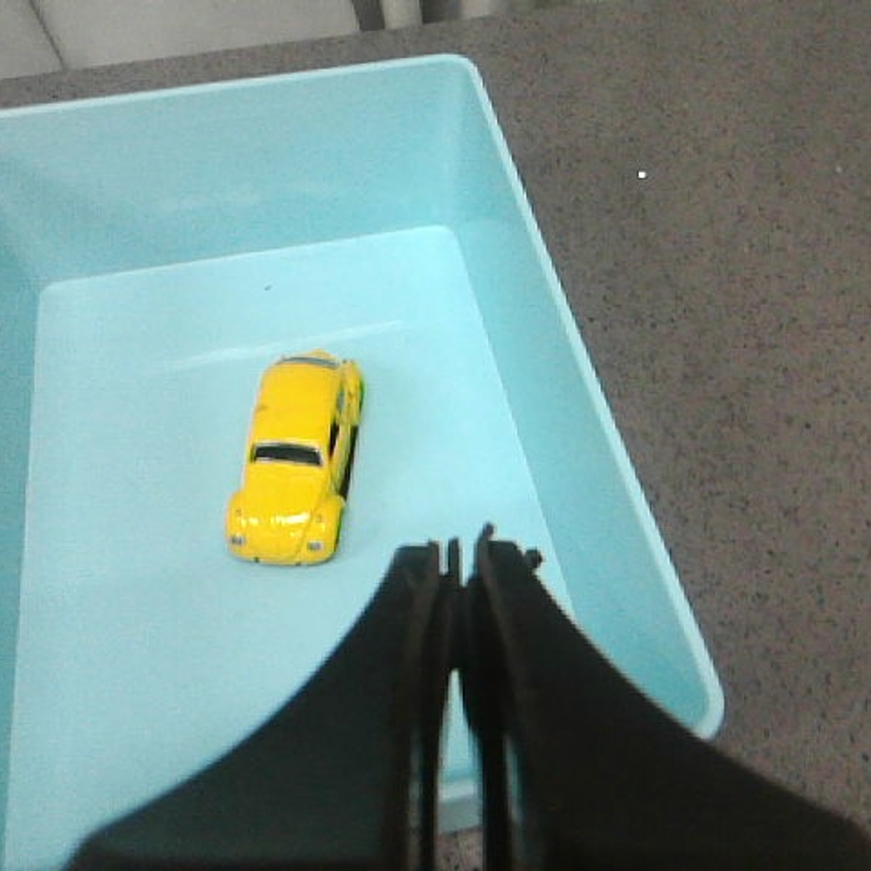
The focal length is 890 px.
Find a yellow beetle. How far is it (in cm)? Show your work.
Location: (285, 507)
Endpoints: (275, 562), (315, 350)
Apparent size = sqrt((315 - 275)**2 + (562 - 350)**2) = 216 px
Real size ~ 9.5 cm
Depth = focal length * real size / apparent size = 890 * 9.5 / 216 = 39.1 cm
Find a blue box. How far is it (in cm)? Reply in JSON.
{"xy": [117, 254], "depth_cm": 45.6}
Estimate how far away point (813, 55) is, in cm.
58.2
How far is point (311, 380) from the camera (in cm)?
38.2
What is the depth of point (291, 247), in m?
0.477
